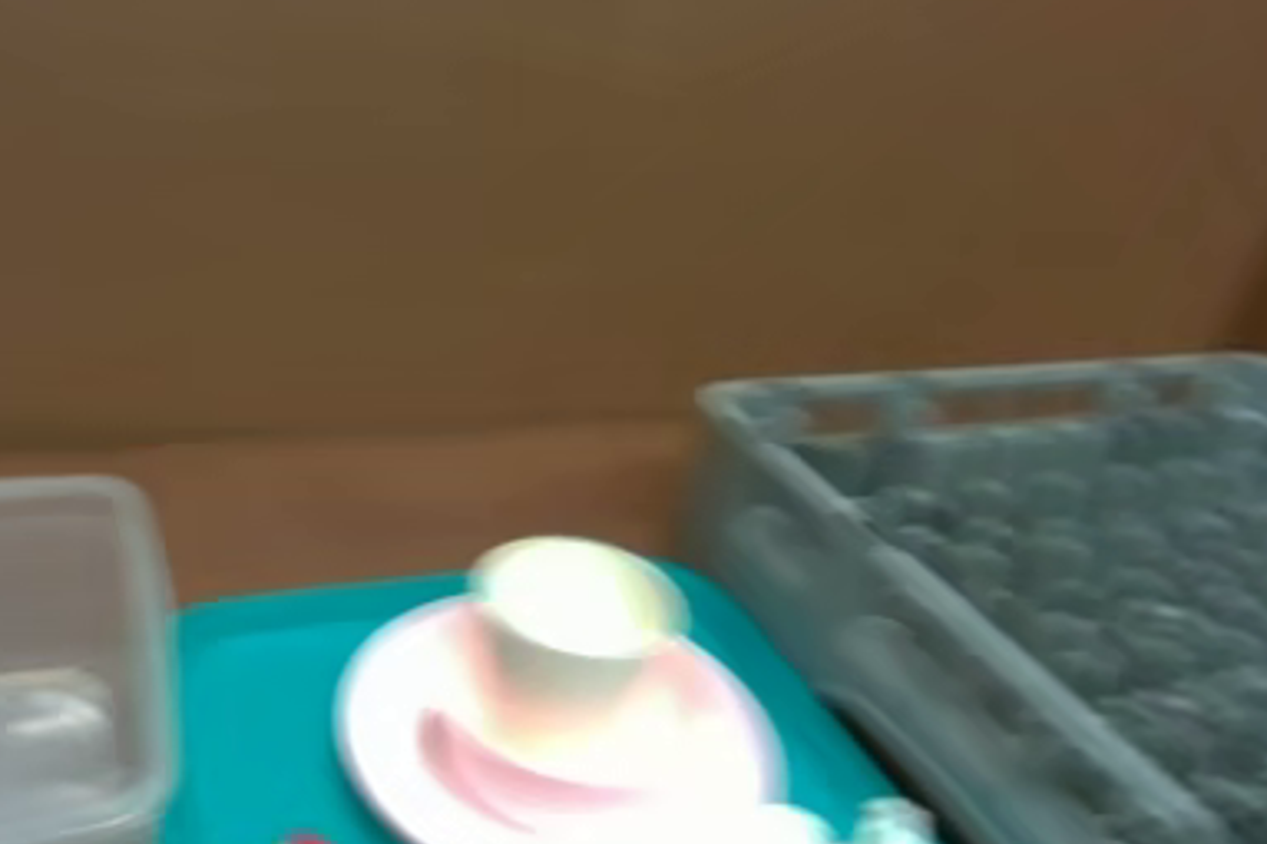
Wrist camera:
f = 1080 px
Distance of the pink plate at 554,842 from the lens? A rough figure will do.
about 42 cm
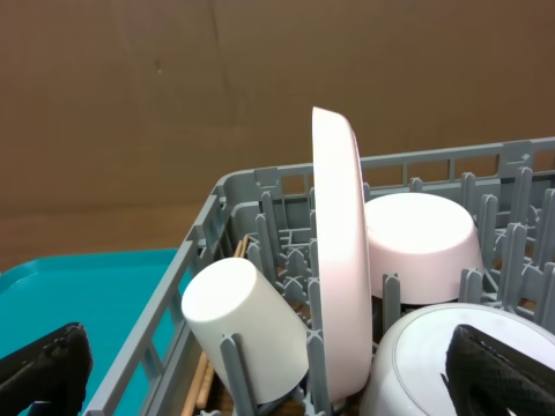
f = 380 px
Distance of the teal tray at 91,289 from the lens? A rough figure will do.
about 46 cm
